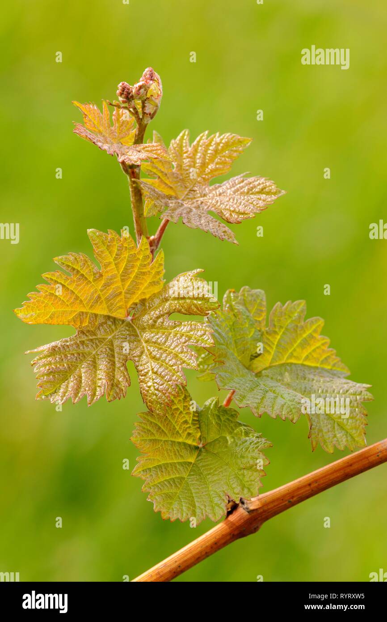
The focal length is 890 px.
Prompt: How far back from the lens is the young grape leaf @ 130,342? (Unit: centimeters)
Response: I'd estimate 28.6 cm.

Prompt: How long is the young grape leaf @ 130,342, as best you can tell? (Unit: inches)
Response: Maybe 2.5 in.

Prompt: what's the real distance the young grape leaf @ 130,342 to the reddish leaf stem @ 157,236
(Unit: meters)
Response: Close to 0.039 m.

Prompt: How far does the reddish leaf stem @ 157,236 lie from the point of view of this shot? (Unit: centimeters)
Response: Estimated at 30.1 cm.

